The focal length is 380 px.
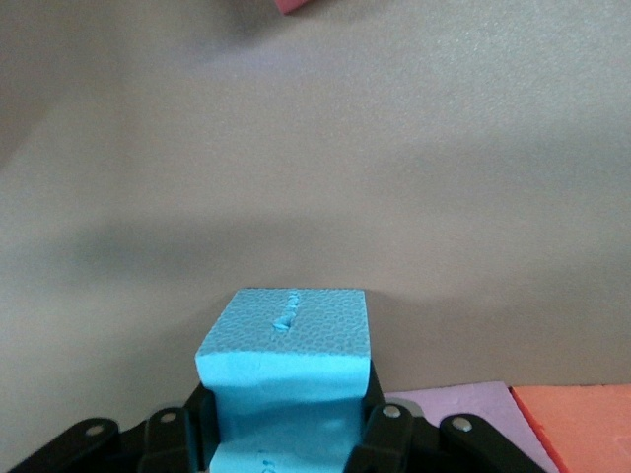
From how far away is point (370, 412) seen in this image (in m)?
0.120

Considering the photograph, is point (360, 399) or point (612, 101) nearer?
point (360, 399)

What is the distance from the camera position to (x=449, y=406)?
17.4 centimetres

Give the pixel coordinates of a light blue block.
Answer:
[285,370]

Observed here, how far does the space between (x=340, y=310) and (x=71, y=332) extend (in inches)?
5.84

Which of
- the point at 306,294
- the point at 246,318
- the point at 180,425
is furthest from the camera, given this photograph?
the point at 306,294

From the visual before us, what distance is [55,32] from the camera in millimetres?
165

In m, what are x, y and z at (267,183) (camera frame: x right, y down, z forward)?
(-0.022, -0.024, 0.171)

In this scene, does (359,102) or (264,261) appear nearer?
(359,102)

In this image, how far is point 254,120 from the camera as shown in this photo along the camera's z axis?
16.5 cm

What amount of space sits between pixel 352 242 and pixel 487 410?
0.311 ft

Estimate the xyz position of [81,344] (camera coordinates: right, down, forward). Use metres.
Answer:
(-0.126, 0.057, 0.201)

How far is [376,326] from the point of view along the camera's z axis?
18.2cm

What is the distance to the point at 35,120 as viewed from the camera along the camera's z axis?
0.574 feet

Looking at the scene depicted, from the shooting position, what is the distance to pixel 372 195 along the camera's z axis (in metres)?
0.167

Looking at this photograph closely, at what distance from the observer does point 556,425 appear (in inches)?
6.16

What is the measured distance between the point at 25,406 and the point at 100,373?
0.178 ft

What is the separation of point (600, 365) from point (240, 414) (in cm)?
16.5
